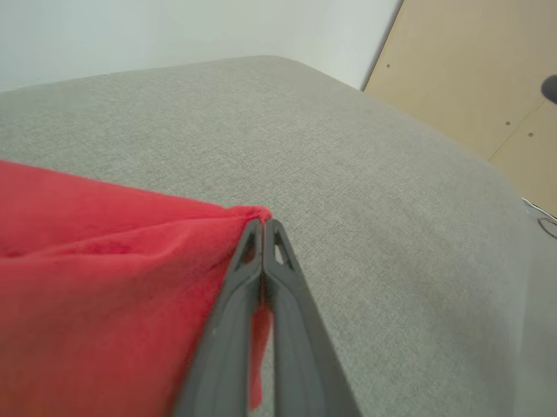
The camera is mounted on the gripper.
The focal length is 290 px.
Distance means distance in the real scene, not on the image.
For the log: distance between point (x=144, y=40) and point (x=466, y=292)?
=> 22.0 in
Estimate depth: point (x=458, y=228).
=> 10.3 in
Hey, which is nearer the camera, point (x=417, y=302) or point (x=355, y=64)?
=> point (x=417, y=302)
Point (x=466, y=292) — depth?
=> 8.3 in
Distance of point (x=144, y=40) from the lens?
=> 17.9 in
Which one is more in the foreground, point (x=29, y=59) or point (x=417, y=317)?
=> point (x=417, y=317)
